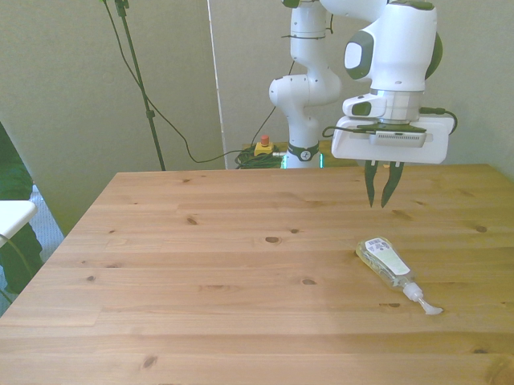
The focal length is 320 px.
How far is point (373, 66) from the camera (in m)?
0.542
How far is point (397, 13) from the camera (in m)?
0.478
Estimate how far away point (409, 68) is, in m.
0.494
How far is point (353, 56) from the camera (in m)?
0.570
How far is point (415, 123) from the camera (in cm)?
54.5
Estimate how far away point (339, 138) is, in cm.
57.5
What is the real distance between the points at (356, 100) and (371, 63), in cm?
6.5
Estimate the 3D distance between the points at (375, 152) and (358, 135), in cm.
4.5
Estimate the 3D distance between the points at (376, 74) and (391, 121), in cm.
8.2
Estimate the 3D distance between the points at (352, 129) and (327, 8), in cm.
33.5
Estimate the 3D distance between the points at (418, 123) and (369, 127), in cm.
8.0
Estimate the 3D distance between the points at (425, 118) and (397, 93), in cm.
8.5
